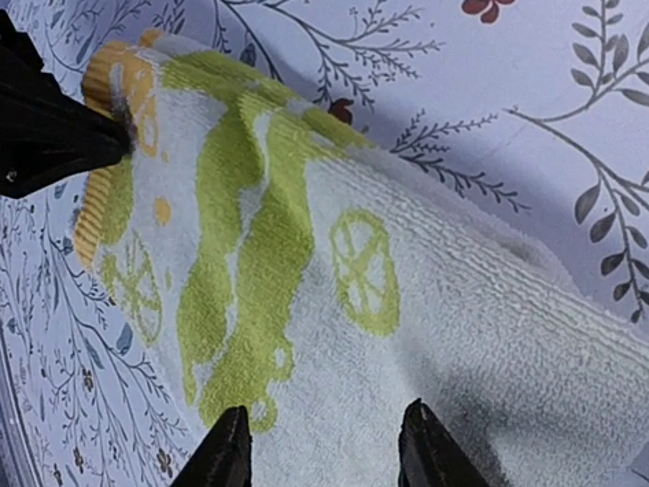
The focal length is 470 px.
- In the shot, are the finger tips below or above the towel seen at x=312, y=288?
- Below.
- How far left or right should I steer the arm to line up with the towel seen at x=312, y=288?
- Left: 0.003 m.
